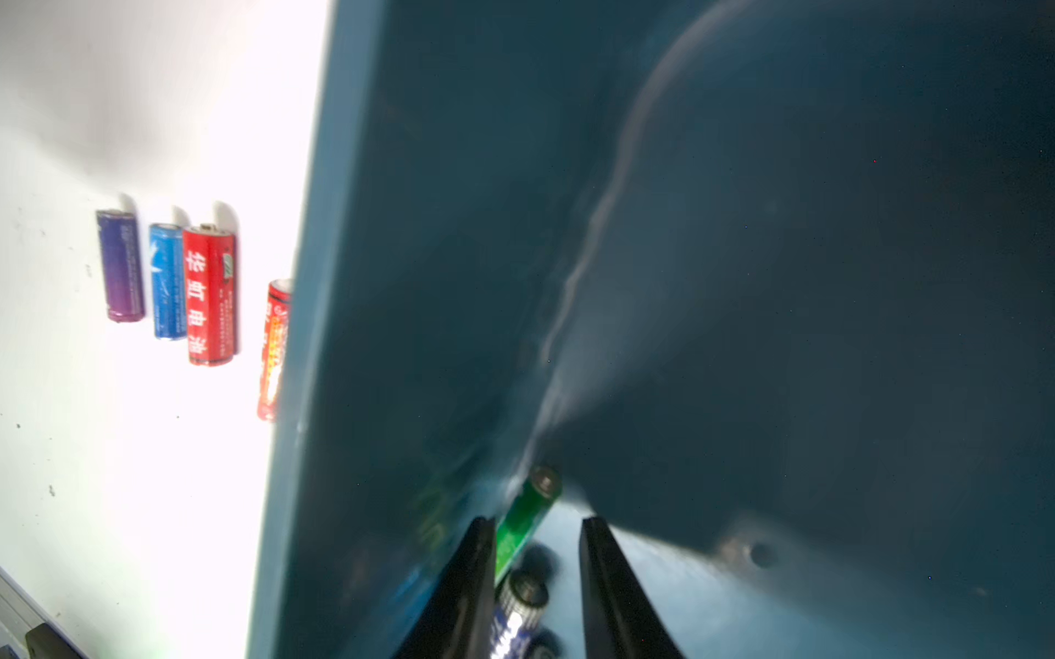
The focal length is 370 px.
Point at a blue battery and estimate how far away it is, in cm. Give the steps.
Position in the image: (166, 234)
Edge pixels: (165, 224), (170, 339)
Span in pixels = sqrt((170 - 165)**2 + (339 - 224)**2) = 115 px
Real span ~ 4.2 cm
Distance from the camera = focal length * real span / span in pixels = 370 * 4.2 / 115 = 13.5 cm
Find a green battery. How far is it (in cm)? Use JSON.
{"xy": [540, 492], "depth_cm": 10.0}
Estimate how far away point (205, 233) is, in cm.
12.6
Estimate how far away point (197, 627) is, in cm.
19.8
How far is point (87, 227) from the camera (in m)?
0.157
